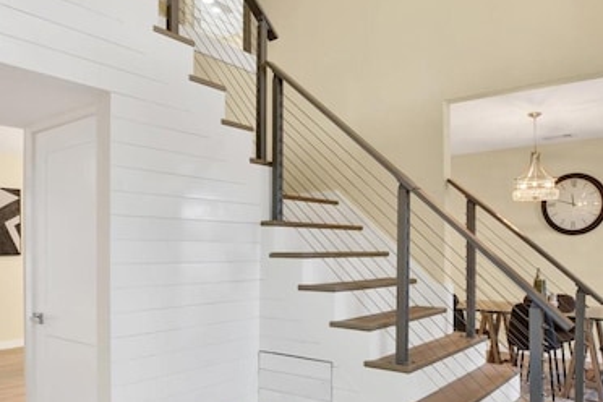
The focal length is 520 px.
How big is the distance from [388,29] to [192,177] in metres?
2.05

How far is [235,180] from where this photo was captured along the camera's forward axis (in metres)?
3.06

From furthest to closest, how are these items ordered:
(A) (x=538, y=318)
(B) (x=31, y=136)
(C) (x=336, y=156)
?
(C) (x=336, y=156) → (B) (x=31, y=136) → (A) (x=538, y=318)

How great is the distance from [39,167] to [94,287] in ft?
3.08

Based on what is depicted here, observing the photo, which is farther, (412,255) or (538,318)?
(412,255)

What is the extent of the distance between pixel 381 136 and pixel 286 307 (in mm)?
1588

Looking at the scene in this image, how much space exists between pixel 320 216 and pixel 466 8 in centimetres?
172

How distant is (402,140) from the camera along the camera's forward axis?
12.6ft

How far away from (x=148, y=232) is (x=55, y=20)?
1.00 meters

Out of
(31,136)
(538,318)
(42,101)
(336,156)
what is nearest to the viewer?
(538,318)

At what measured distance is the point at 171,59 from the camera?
2.82m

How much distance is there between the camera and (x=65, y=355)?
2.91 metres

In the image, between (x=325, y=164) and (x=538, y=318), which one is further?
(x=325, y=164)

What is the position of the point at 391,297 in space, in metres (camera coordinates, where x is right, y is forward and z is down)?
(0.59, 3.36, 0.64)

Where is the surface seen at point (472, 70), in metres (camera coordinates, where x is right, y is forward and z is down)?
(1.15, 3.55, -0.86)

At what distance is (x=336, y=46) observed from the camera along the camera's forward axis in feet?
14.0

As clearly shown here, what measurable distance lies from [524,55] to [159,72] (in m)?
2.22

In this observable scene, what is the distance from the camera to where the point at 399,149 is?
12.6 ft

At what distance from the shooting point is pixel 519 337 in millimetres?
4541

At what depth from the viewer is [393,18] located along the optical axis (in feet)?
13.1

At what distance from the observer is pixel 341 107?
165 inches

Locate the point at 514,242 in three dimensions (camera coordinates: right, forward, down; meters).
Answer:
(2.67, 6.41, 0.52)

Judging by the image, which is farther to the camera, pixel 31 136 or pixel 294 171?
pixel 294 171
